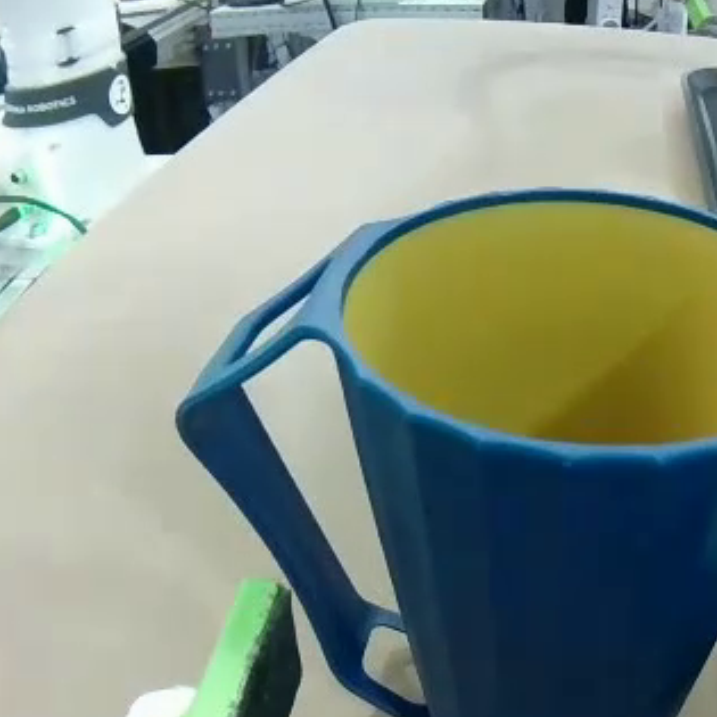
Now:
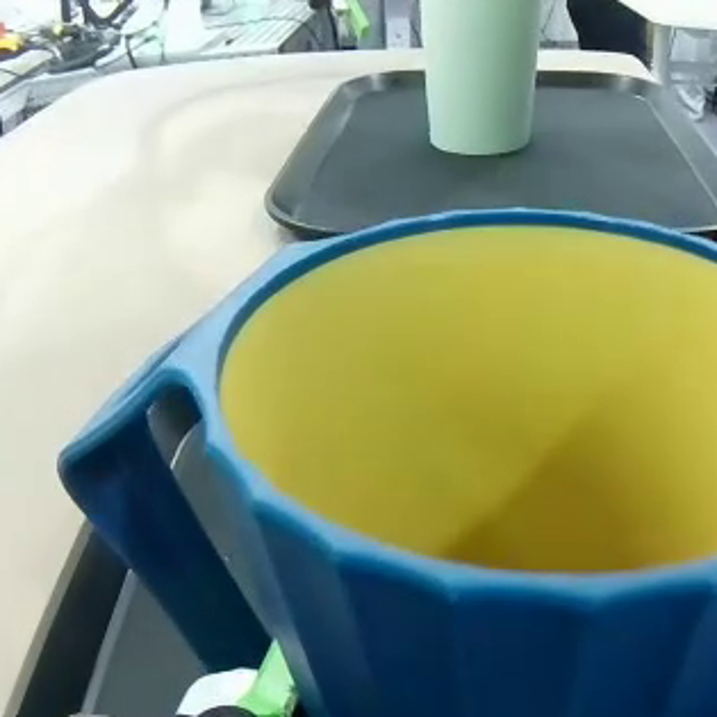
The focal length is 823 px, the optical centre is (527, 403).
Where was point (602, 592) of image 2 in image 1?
moved
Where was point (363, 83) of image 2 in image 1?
[699, 75]
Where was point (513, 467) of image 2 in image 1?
out of view
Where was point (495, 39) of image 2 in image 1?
out of view
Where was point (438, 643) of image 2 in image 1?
on the gripper
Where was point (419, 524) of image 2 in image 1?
out of view
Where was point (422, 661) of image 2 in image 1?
on the gripper
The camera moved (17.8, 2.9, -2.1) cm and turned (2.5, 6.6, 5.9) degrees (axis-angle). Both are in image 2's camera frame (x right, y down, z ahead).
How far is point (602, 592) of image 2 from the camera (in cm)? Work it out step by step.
Same point in image 1: it moved, so can't triangulate
Depth by eye ≈ 6.3 cm
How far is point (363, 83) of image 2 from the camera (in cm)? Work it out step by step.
Same point in image 1: (699, 75)
Lens distortion: too large to triangulate
Depth by eye ≈ 65.2 cm
